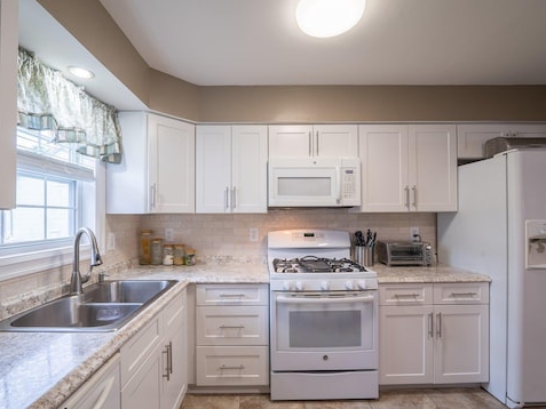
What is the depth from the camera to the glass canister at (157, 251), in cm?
255.5
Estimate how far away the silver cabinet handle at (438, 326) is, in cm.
211.7
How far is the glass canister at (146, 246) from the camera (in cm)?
259.8
